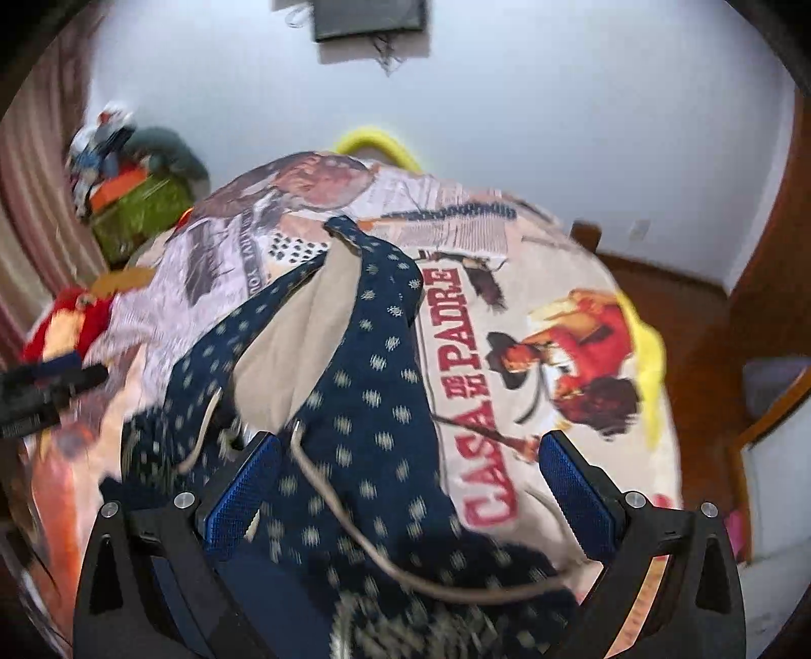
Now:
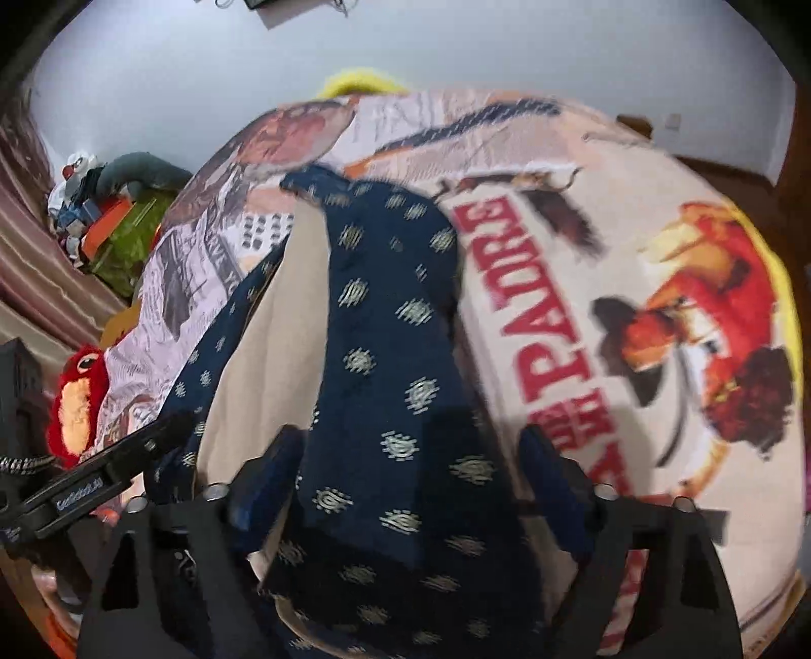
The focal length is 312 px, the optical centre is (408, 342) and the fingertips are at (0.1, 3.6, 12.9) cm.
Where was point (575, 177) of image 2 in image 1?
[503, 265]
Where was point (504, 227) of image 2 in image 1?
[449, 286]
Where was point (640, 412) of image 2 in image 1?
[508, 392]
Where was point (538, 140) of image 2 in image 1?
[491, 236]
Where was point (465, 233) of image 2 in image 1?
[426, 284]
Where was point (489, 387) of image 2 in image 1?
[422, 359]
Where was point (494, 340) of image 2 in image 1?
[429, 339]
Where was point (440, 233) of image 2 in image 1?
[414, 280]
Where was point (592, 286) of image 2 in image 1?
[492, 325]
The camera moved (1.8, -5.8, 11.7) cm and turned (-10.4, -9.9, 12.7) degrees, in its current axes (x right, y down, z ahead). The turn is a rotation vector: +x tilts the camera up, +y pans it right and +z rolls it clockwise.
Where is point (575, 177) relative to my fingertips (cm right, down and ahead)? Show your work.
Match in image 1: (503, 265)
Lens distortion: too large to triangulate
Depth by eye ≈ 16.9 cm
Right of the camera ≈ 11.4 cm
Down from the camera ≈ -11.3 cm
Offset = (right, down, depth) − fingertips = (11.4, -11.3, 16.9) − (0.1, 3.6, 12.9) = (11.3, -14.9, 4.0) cm
Is that point where the fingertips would close? no
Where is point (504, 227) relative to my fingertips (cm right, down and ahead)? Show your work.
Match in image 1: (449, 286)
Lens distortion: too large to triangulate
Depth by eye ≈ 16.2 cm
Right of the camera ≈ 5.4 cm
Down from the camera ≈ -6.5 cm
Offset = (right, down, depth) − fingertips = (5.4, -6.5, 16.2) − (0.1, 3.6, 12.9) = (5.3, -10.1, 3.3) cm
Is that point where the fingertips would close? no
